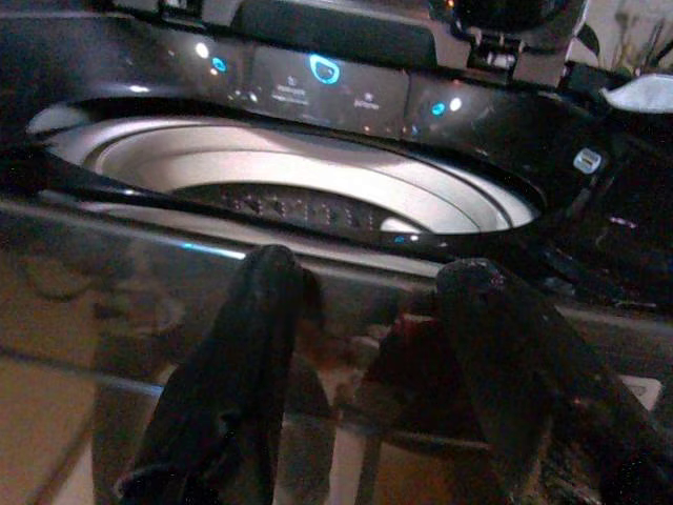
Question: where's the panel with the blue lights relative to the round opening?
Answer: It's just behind the round opening, on the same black appliance.

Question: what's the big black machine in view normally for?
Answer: It looks like a washing machine, used for washing clothes.

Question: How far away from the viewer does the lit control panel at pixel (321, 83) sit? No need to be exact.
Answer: ~48 centimeters

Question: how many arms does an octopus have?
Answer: eight

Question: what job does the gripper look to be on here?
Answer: It looks like it's reaching toward an open top-load washer, maybe to load or unload it.

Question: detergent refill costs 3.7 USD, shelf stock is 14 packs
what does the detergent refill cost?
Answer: 3.7 USD

